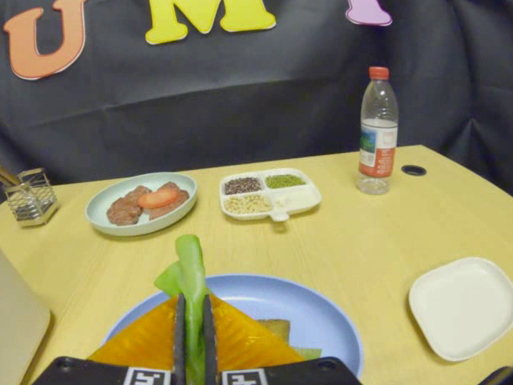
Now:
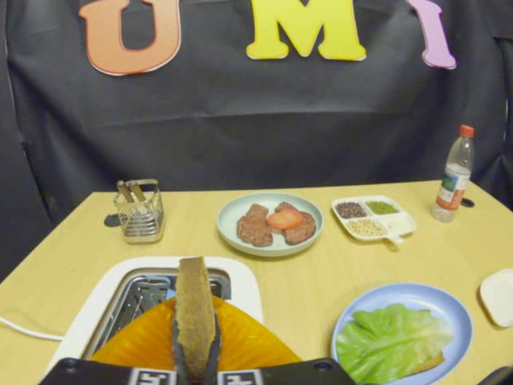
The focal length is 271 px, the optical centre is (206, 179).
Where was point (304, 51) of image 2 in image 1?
[204, 28]
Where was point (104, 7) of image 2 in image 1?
[23, 19]
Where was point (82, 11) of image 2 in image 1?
[6, 25]
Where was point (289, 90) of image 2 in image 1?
[192, 69]
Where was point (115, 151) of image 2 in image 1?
[38, 149]
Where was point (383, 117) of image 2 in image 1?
[305, 85]
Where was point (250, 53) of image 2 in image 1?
[149, 39]
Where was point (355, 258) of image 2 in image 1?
[223, 240]
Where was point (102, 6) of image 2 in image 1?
[21, 18]
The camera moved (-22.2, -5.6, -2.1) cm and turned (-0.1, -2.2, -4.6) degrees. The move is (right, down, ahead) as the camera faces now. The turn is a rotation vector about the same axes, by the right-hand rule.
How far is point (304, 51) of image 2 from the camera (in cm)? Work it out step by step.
Same point in image 1: (204, 28)
Lens distortion: too large to triangulate
Depth by eye ≈ 64.5 cm
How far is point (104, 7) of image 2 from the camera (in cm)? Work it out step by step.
Same point in image 1: (23, 19)
Lens distortion: too large to triangulate
Depth by eye ≈ 61.2 cm
